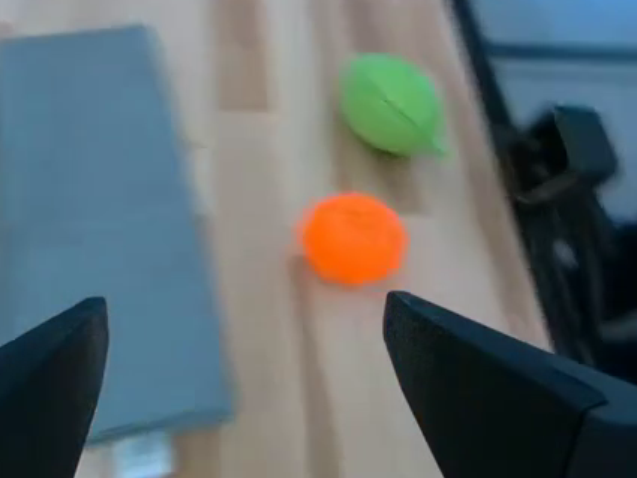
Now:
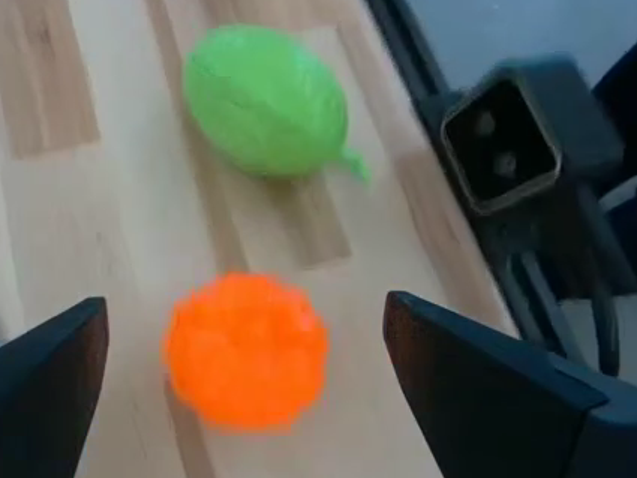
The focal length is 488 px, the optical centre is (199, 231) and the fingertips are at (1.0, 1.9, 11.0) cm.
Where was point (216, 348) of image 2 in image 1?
[340, 225]
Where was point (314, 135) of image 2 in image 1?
[420, 126]
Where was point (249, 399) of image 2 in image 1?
[354, 256]
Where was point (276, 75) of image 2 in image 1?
[405, 89]
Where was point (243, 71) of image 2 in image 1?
[387, 81]
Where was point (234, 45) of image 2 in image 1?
[380, 64]
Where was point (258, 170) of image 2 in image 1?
[381, 145]
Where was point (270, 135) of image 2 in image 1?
[393, 121]
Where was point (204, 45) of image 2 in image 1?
[360, 62]
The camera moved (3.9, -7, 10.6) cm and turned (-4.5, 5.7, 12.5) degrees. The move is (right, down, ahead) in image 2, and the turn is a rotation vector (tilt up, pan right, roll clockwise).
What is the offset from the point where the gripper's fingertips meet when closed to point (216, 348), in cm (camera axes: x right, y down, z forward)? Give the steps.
Match in image 1: (340, 225)
Lens distortion: small
Without the rotation = (340, 225) rotated by (4.5, -5.7, -12.5) degrees = (281, 163)
Shift in y = 163 - 348 = -185 px
Pixels from centre = 163 - 231 = -68 px
Depth = (focal length * move down - pixels from centre * move ahead) / shift = (488 * (-7) - (-68) * 10.6) / (-185) = (-3416 - (-720.8)) / (-185) = -2695.2 / (-185) = 14.6 cm
Right of the camera = (x - centre x) * depth / focal length = (216 - 199) * 14.6 / 488 = 0.5 cm
Down from the camera = (y - centre y) * depth / focal length = (348 - 231) * 14.6 / 488 = 3.5 cm
Offset = (right, down, depth) - fingertips = (0.5, 3.5, 14.6) - (1.0, 1.9, 11.0) = (-0.5, 1.6, 3.6) cm
Between the fingers? no
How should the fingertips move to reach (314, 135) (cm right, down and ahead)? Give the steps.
Match in image 1: (420, 126)
Lens distortion: small
Without the rotation = (420, 126) rotated by (4.5, -5.7, -12.5) degrees = (337, 50)
Shift in y = 50 - 135 = -85 px
Pixels from centre = 50 - 231 = -181 px
Depth = (focal length * move down - pixels from centre * move ahead) / shift = (488 * (-7) - (-181) * 10.6) / (-85) = (-3416 - (-1918.6)) / (-85) = -1497.4 / (-85) = 17.6 cm
Right of the camera = (x - centre x) * depth / focal length = (314 - 199) * 17.6 / 488 = 4.1 cm
Down from the camera = (y - centre y) * depth / focal length = (135 - 231) * 17.6 / 488 = -3.5 cm
Offset = (right, down, depth) - fingertips = (4.1, -3.5, 17.6) - (1.0, 1.9, 11.0) = (3.1, -5.4, 6.6) cm
Between the fingers? no
